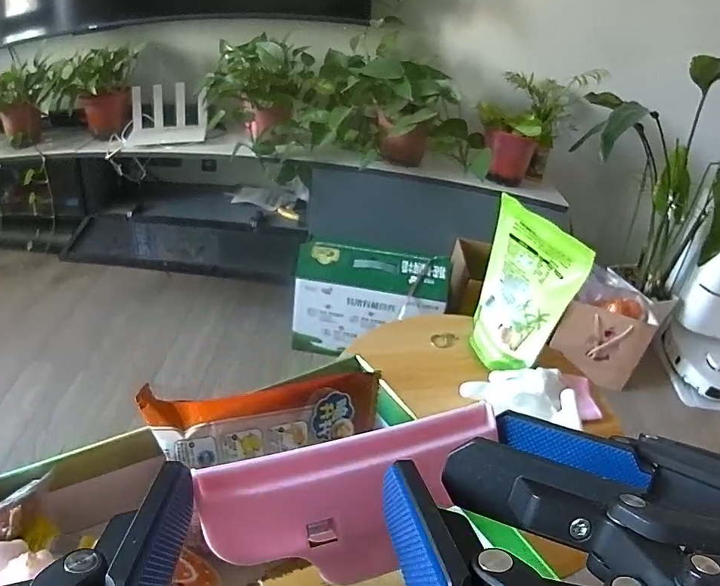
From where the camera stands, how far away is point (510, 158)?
43.65 inches

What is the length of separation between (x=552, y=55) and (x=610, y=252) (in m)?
0.660

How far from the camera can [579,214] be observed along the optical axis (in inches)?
53.83

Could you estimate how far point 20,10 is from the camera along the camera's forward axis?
1.009 meters

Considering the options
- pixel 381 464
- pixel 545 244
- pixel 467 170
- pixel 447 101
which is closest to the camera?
pixel 381 464

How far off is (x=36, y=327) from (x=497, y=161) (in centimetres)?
129.3

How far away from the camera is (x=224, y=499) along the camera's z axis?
102 mm

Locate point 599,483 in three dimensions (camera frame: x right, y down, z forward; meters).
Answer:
(0.056, 0.040, 0.090)

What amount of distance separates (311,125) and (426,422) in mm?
1046

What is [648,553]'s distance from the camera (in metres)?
0.068

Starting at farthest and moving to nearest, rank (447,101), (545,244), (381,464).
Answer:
(447,101) → (545,244) → (381,464)

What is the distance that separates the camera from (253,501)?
10.4cm

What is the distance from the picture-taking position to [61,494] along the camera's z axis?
0.177m

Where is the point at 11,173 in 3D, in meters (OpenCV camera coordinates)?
(-1.045, -0.407, 1.114)

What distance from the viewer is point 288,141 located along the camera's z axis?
110.7cm

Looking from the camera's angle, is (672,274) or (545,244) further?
(672,274)

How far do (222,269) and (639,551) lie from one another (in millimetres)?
1172

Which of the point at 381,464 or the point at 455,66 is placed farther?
the point at 455,66

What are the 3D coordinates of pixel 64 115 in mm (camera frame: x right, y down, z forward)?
(-905, -600, 1195)

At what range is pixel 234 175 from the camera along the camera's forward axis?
4.601 feet

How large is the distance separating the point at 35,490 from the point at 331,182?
41.46 inches

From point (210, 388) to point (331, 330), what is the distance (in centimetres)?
30.8

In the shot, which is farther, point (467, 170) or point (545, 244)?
point (467, 170)
